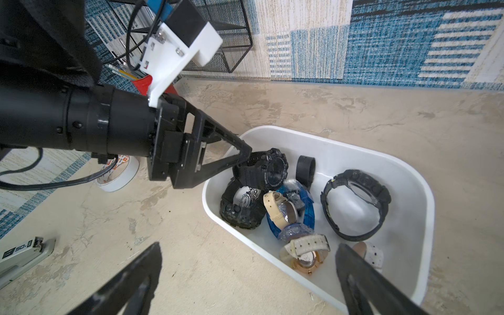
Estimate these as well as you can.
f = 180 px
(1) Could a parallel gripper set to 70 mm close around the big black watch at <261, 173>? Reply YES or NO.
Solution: YES
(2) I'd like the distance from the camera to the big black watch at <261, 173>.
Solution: Close to 230 mm.
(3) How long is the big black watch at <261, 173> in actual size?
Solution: It comes to about 79 mm.
